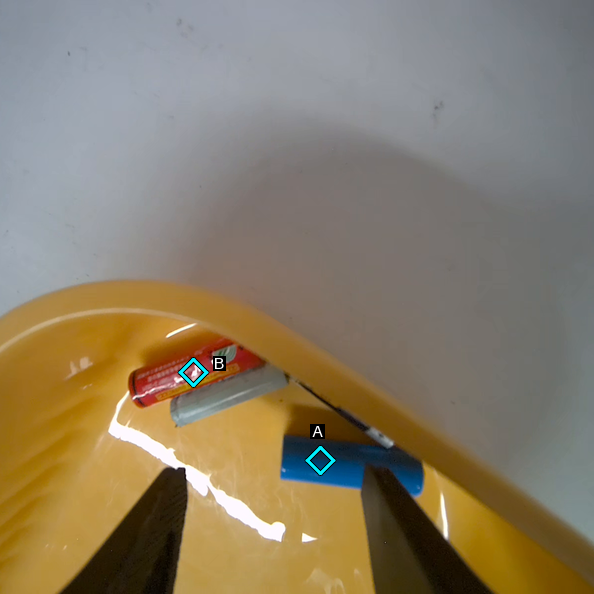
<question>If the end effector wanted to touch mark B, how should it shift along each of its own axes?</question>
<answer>27 millimetres to the left, 13 millimetres up, 30 millimetres forward.</answer>
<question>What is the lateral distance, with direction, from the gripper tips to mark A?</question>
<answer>17 millimetres to the right.</answer>
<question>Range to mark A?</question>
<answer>About 116 millimetres.</answer>
